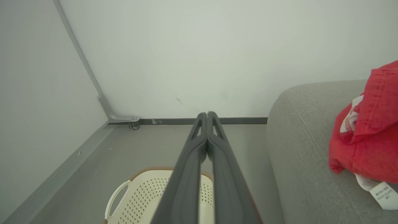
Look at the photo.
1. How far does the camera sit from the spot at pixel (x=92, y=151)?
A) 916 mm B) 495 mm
A) 916 mm
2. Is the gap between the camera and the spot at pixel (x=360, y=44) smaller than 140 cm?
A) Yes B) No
A) Yes
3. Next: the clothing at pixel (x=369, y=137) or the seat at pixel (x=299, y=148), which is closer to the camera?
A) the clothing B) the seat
A) the clothing
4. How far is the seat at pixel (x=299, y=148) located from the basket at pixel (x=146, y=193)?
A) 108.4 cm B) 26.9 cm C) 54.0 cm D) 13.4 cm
C) 54.0 cm
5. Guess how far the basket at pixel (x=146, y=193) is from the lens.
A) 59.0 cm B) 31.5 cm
A) 59.0 cm
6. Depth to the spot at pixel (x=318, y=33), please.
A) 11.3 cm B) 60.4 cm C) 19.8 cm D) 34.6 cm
B) 60.4 cm
